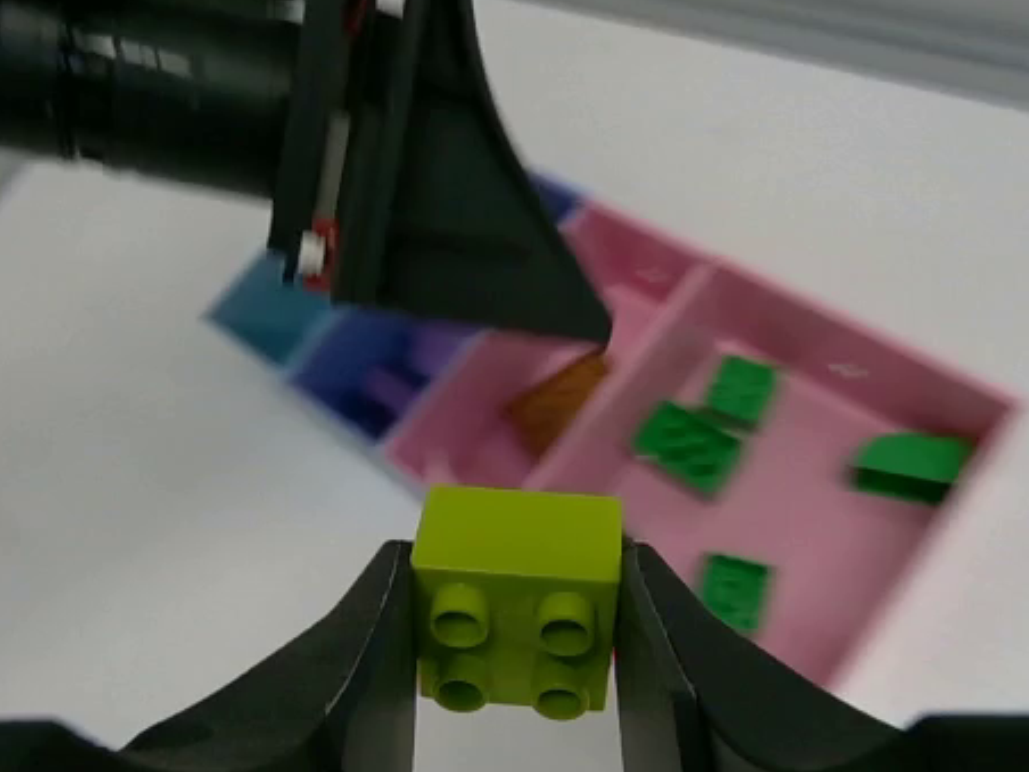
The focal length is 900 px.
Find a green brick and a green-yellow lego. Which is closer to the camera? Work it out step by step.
Green brick: pixel (741, 390), depth ≈ 43.9 cm
Green-yellow lego: pixel (517, 568), depth ≈ 13.0 cm
Comparison: 13.0 < 43.9
Closer to the camera: green-yellow lego
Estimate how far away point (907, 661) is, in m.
0.389
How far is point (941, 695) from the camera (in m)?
0.380
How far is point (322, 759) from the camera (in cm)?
7.1
